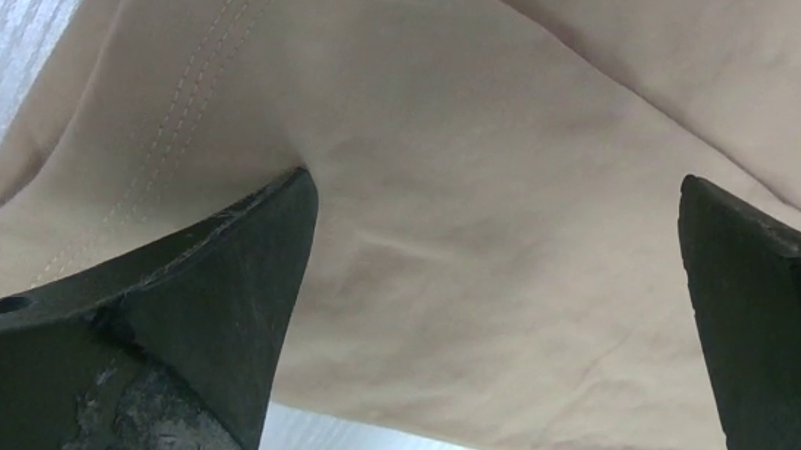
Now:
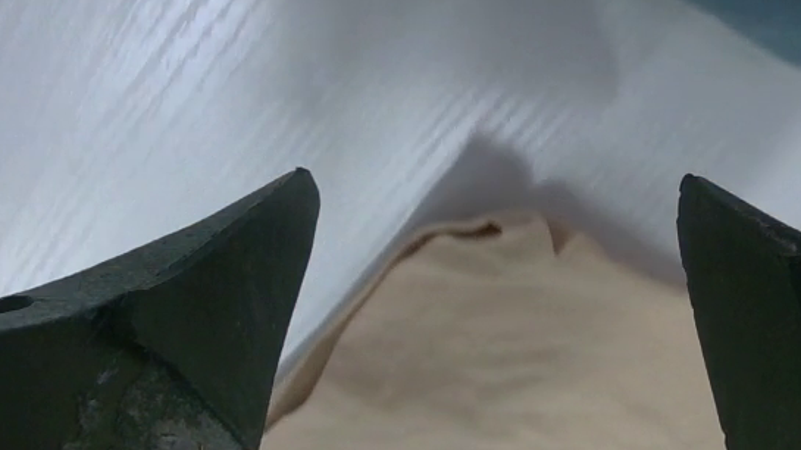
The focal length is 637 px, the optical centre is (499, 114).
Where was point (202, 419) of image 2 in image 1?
on the gripper
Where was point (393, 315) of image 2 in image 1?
out of view
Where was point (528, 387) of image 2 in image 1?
[562, 83]
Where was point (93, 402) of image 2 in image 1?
on the gripper
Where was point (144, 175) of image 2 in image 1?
out of view
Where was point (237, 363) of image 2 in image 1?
on the gripper
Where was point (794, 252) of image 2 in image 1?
on the gripper
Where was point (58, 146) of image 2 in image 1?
out of view
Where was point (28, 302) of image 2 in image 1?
on the gripper
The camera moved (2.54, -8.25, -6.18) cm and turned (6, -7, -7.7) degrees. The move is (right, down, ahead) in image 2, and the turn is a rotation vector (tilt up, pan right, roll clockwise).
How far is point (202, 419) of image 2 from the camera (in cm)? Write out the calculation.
In image 1: it moves with the camera, so can't triangulate
Depth by eye ≈ 9.1 cm
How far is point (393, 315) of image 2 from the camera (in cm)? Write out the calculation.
In image 1: out of view, so can't triangulate
Depth by eye ≈ 19.9 cm
